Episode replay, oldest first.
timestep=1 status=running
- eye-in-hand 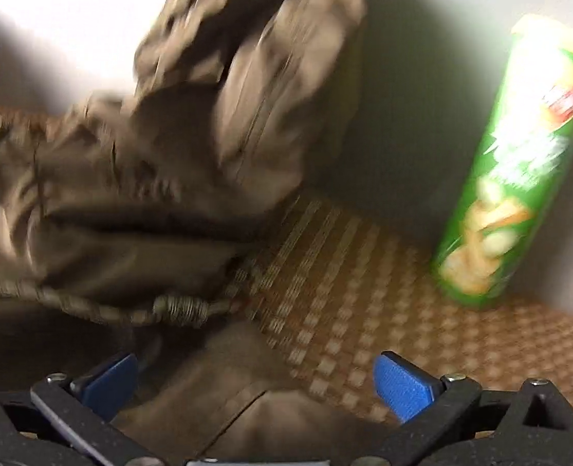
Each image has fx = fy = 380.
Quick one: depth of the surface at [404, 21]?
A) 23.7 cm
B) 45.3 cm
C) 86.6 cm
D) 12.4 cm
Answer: A
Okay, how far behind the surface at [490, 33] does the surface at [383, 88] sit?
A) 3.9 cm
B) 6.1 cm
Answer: B
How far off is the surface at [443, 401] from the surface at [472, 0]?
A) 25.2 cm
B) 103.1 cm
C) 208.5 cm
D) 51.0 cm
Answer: A
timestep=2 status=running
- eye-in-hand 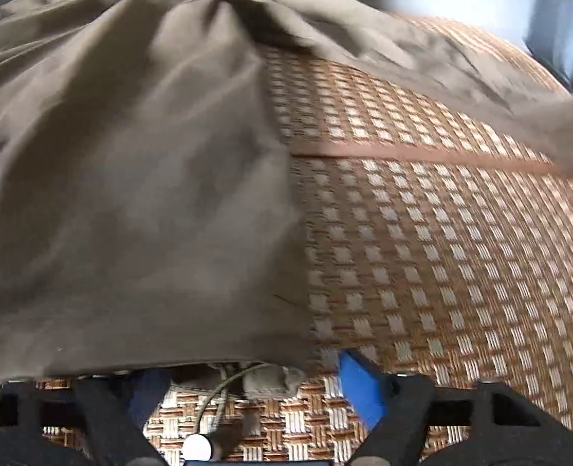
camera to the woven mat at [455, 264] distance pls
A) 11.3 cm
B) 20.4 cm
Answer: B
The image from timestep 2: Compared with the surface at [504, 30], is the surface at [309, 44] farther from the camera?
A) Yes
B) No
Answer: B
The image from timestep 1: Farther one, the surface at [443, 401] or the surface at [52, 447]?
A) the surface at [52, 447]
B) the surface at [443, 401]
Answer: B
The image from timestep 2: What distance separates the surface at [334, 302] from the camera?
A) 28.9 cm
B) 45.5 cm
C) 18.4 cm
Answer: C
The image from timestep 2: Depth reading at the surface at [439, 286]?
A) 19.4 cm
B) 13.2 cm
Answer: A
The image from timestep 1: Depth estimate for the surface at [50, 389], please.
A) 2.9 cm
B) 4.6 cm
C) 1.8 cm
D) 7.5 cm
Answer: D
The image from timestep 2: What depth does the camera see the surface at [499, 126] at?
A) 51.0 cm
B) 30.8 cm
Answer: B
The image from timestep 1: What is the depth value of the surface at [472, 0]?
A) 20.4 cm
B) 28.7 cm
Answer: A
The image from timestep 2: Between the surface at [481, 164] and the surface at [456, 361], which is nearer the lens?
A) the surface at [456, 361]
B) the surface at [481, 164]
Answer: A
